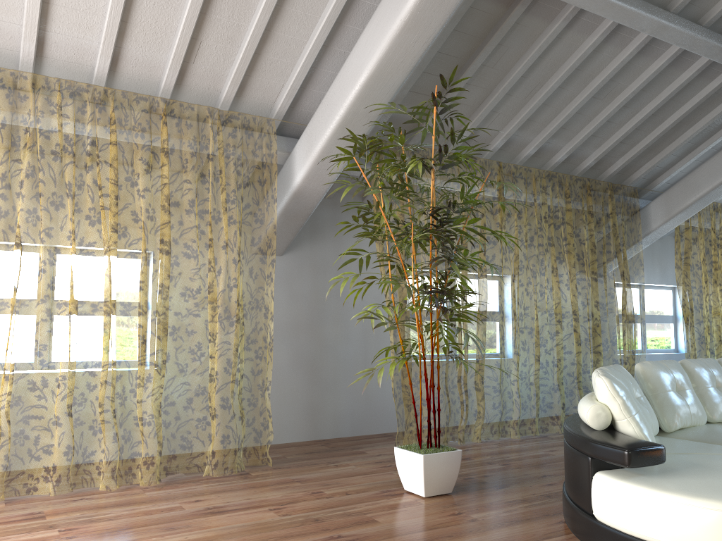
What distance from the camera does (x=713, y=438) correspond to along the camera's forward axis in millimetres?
3538

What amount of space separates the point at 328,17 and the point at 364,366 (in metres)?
3.18

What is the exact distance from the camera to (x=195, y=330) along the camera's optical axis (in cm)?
1046

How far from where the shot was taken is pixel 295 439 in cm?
553

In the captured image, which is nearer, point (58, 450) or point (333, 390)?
point (333, 390)

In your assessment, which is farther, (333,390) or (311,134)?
(333,390)

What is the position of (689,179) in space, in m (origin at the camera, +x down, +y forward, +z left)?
(-0.97, 6.63, -3.49)

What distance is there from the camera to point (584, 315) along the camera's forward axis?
35.0 feet

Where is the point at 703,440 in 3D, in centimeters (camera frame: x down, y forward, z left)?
(96, 354, -194)

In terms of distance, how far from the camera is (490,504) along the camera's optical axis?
3.58 meters

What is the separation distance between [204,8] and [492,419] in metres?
7.47

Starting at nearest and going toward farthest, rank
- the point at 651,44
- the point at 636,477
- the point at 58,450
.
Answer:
the point at 636,477, the point at 651,44, the point at 58,450

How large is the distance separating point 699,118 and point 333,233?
386 centimetres

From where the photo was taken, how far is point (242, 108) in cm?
472

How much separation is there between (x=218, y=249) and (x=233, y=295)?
927 millimetres

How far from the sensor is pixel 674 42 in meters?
4.81

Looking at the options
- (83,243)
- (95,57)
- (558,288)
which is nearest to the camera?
(95,57)

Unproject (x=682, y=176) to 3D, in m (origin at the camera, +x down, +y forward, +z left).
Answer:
(-1.09, 7.26, -3.74)

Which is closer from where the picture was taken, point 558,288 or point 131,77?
point 131,77

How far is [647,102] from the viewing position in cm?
584

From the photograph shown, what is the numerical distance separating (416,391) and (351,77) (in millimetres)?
6567

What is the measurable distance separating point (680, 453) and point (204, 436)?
27.2 feet

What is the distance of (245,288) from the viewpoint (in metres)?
9.99
